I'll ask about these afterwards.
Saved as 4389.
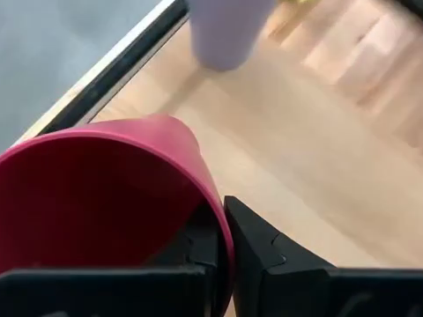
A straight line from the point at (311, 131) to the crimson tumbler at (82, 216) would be 211mm long.
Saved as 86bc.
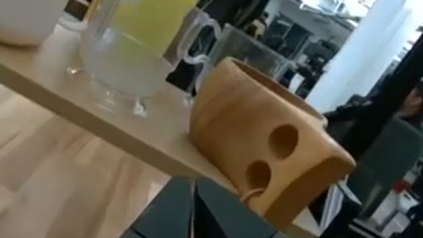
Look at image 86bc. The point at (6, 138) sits 451mm from the camera.
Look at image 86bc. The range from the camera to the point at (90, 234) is 391mm.
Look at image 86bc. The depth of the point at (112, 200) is 469mm.
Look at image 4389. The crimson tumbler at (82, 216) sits 126mm from the camera.
